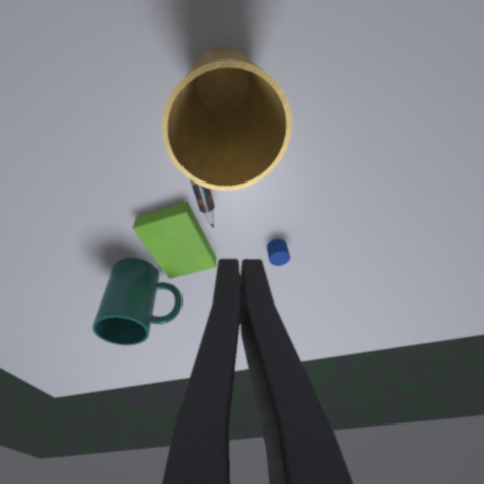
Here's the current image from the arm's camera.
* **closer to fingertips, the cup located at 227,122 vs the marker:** The cup.
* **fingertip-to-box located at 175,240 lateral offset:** 5.8 cm left.
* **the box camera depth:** 34.0 cm.
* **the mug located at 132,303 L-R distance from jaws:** 10.8 cm left.
